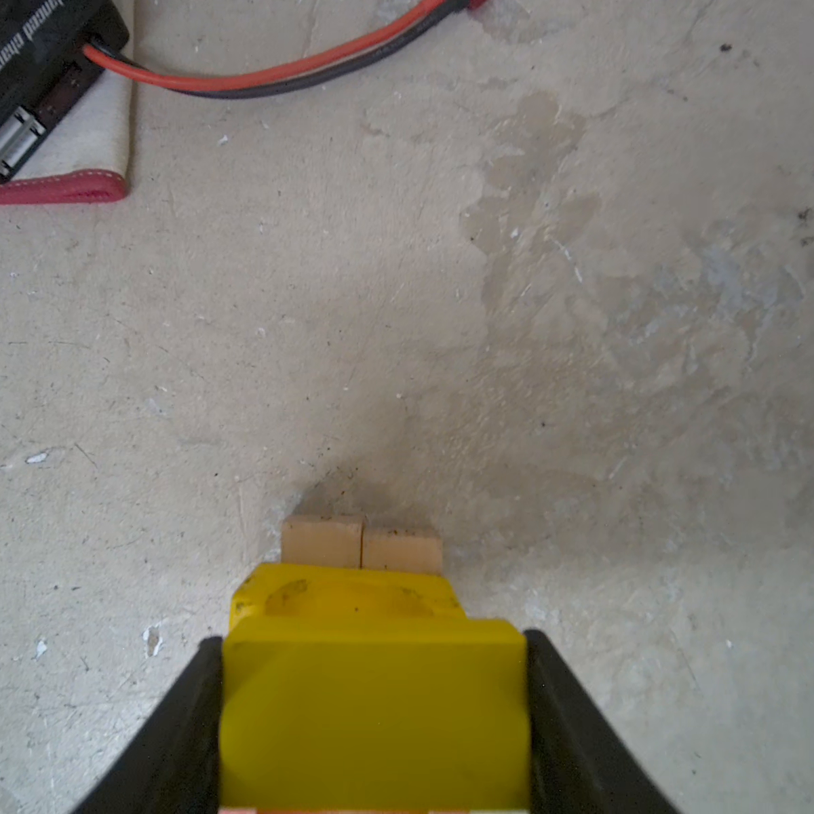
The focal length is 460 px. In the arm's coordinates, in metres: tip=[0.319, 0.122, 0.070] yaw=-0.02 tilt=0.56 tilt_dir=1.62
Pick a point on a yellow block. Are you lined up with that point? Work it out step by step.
Yellow block: pixel (376, 702)
Spot straight below the gripper: (358, 666)
Error right in the picture ~ 0.004 m
Error up in the picture ~ -0.001 m
Picture right, in the arm's axes = (cos(yaw), sin(yaw)) = (cos(-0.02), sin(-0.02)) = (1.000, -0.020)
Picture up, in the arm's axes = (-sin(yaw), cos(yaw)) = (0.020, 1.000)
Move = error right * picture right + error up * picture up = 0.004 * (1.000, -0.020) + (-0.001) * (0.020, 1.000) = (0.004, -0.001) m
New position = tip + move = (0.319, 0.122) + (0.004, -0.001) = (0.323, 0.121) m
Distance to move = sqrt(0.004**2 + (-0.001)**2) = 0.004 m
Lined up (within 0.02 m)? 0.004 < 0.02, so yes
